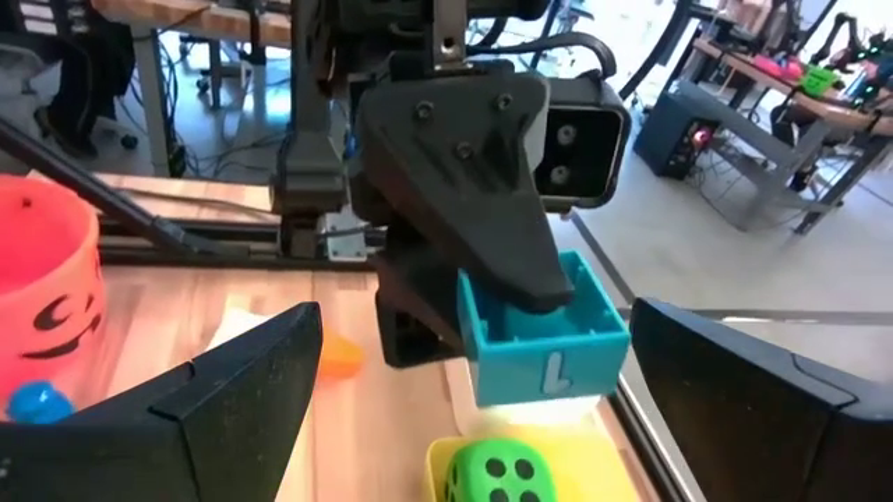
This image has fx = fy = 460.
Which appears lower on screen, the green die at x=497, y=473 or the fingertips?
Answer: In the image, the green die at x=497, y=473 appears lower than the fingertips.
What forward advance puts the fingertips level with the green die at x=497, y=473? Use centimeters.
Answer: Still 18.3 cm.
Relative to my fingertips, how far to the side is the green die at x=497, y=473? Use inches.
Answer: That's 1.3 in right.
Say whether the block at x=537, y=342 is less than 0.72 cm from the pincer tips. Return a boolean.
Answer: False
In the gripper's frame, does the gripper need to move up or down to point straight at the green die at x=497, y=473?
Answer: You'd move down.
